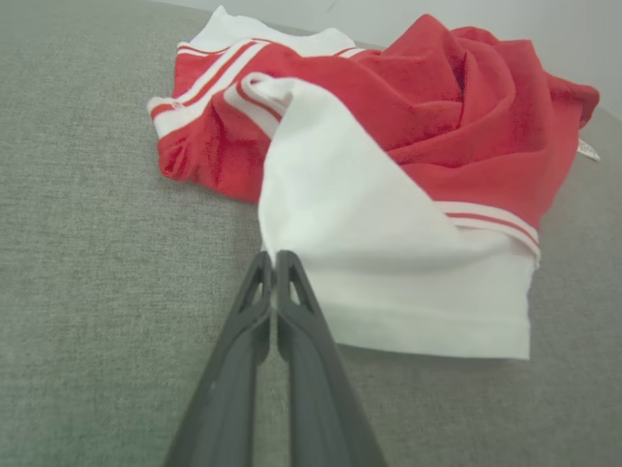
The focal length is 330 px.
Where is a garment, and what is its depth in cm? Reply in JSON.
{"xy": [418, 157], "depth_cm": 16.9}
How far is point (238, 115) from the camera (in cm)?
14.0
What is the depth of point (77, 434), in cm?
9.6
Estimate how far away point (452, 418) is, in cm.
12.7
